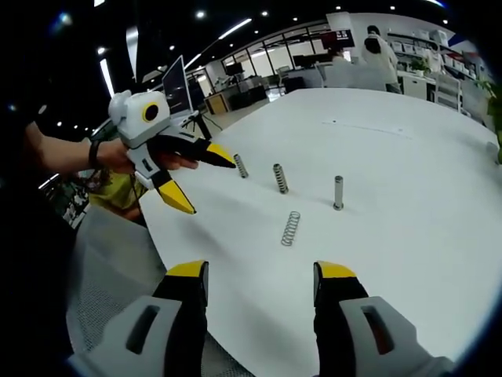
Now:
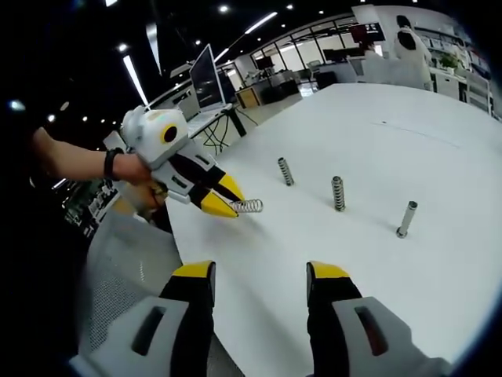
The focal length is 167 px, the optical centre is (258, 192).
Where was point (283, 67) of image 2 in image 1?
[253, 73]
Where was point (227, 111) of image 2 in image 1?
[194, 118]
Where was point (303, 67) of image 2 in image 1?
[273, 73]
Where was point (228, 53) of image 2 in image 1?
[200, 58]
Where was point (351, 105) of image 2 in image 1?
[307, 108]
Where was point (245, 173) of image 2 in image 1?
[208, 172]
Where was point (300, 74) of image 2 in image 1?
[269, 79]
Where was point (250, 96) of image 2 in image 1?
[219, 102]
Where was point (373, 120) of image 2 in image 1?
[325, 120]
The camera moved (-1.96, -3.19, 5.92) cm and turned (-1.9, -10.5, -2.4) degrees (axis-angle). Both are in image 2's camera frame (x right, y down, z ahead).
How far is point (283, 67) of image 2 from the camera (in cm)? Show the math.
Match in image 1: (253, 73)
Lens distortion: too large to triangulate
Depth ≈ 448.5 cm
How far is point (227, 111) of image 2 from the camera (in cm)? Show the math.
Match in image 1: (194, 118)
Lens distortion: too large to triangulate
Depth ≈ 49.9 cm
